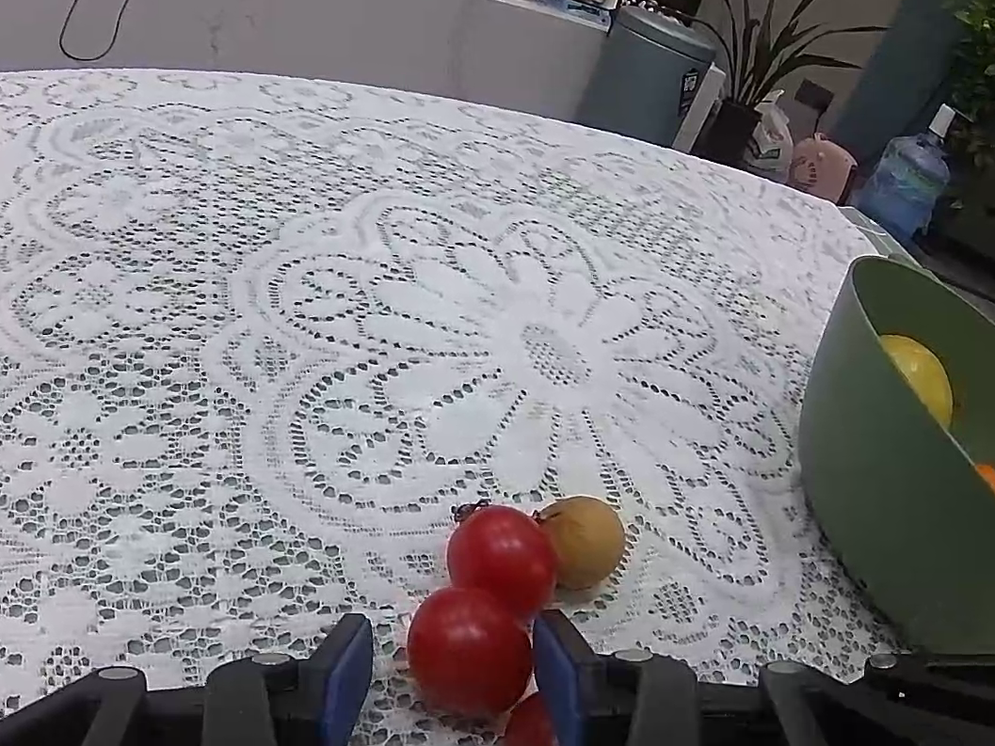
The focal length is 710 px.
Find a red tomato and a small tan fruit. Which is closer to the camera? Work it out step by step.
Red tomato: at (468, 650), depth ≈ 15.0 cm
Small tan fruit: at (583, 528), depth ≈ 19.0 cm
Compare the depths: 15.0 < 19.0
Answer: red tomato
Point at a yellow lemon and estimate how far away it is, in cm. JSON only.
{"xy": [933, 379], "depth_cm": 25.7}
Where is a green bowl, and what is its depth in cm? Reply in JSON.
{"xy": [897, 493], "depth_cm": 19.5}
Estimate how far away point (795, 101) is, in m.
1.988
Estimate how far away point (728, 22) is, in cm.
167.0
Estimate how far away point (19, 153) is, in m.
0.281
